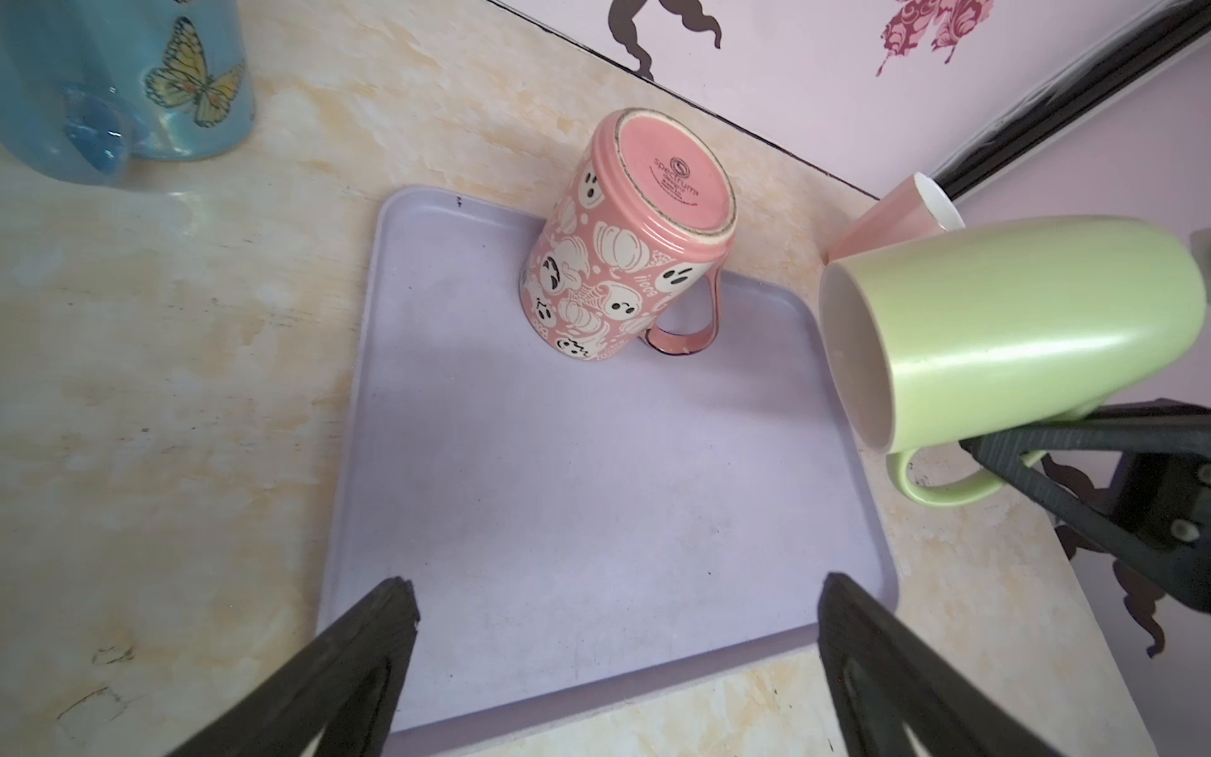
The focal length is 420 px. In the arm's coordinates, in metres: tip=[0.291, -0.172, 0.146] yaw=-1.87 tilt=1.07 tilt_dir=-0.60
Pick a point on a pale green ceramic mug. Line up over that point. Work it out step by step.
Pale green ceramic mug: at (986, 329)
Where the gripper would land: (478, 612)
Offset right in the picture ≈ 0.133 m
Offset up in the picture ≈ 0.085 m
Picture right, in the arm's axes = (cos(yaw), sin(yaw)) = (cos(-1.87), sin(-1.87)) = (-0.295, -0.956)
Picture up, in the arm's axes = (-sin(yaw), cos(yaw)) = (0.956, -0.295)
Move = offset right × picture right + offset up × picture up = 0.133 × (-0.295, -0.956) + 0.085 × (0.956, -0.295) = (0.042, -0.152) m
New position = tip + move = (0.291, -0.172) + (0.042, -0.152) = (0.333, -0.324) m
Distance to move = √(0.042² + (-0.152)²) = 0.158 m
Lined up before moving (within 0.02 m)? 0.158 ≥ 0.02, so no
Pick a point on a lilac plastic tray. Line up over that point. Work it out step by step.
Lilac plastic tray: at (615, 553)
Where the gripper would land: (478, 612)
Offset right in the picture ≈ 0.071 m
Offset up in the picture ≈ 0.028 m
Picture right, in the arm's axes = (cos(yaw), sin(yaw)) = (cos(-1.87), sin(-1.87)) = (-0.295, -0.956)
Picture up, in the arm's axes = (-sin(yaw), cos(yaw)) = (0.956, -0.295)
Move = offset right × picture right + offset up × picture up = 0.071 × (-0.295, -0.956) + 0.028 × (0.956, -0.295) = (0.006, -0.076) m
New position = tip + move = (0.291, -0.172) + (0.006, -0.076) = (0.297, -0.248) m
Distance to move = √(0.006² + (-0.076)²) = 0.076 m
Lined up before moving (within 0.02 m)? 0.076 ≥ 0.02, so no
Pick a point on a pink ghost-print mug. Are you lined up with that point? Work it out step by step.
Pink ghost-print mug: at (641, 224)
Where the gripper would land: (478, 612)
Offset right in the picture ≈ 0.024 m
Offset up in the picture ≈ 0.140 m
Picture right, in the arm's axes = (cos(yaw), sin(yaw)) = (cos(-1.87), sin(-1.87)) = (-0.295, -0.956)
Picture up, in the arm's axes = (-sin(yaw), cos(yaw)) = (0.956, -0.295)
Move = offset right × picture right + offset up × picture up = 0.024 × (-0.295, -0.956) + 0.140 × (0.956, -0.295) = (0.127, -0.064) m
New position = tip + move = (0.291, -0.172) + (0.127, -0.064) = (0.418, -0.236) m
Distance to move = √(0.127² + (-0.064)²) = 0.142 m
Lined up (within 0.02 m)? 0.142 ≥ 0.02, so no
